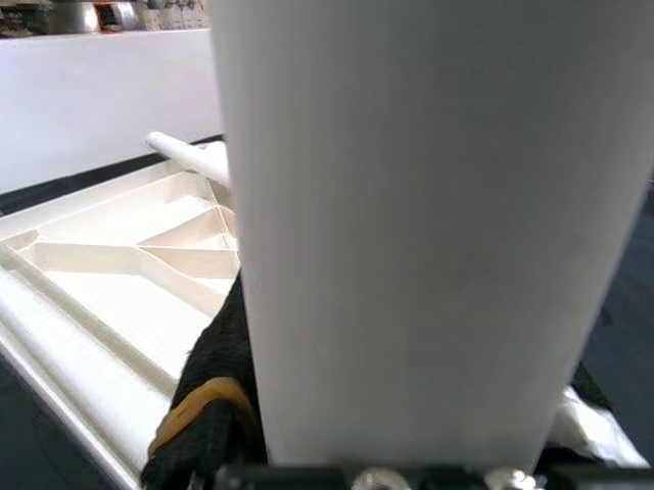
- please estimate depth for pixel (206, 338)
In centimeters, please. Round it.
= 7
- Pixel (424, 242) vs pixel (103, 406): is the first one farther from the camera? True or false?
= False.
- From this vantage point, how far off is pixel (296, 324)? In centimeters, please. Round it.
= 6
